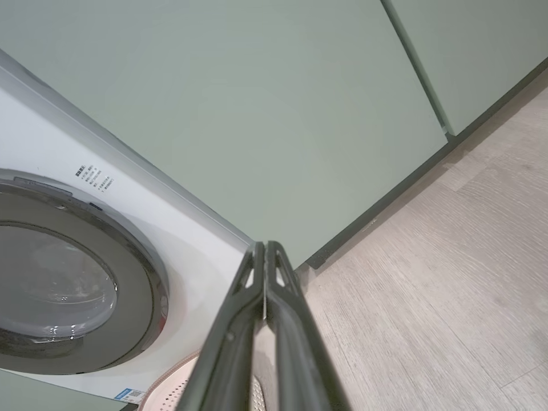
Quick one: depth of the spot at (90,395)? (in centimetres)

Around 71.8 centimetres.

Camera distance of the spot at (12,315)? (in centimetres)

Around 55.2 centimetres.

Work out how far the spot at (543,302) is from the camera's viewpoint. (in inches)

Around 15.6 inches.

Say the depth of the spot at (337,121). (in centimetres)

Around 51.0 centimetres.

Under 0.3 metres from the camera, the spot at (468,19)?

No.

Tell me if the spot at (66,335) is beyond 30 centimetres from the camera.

Yes.

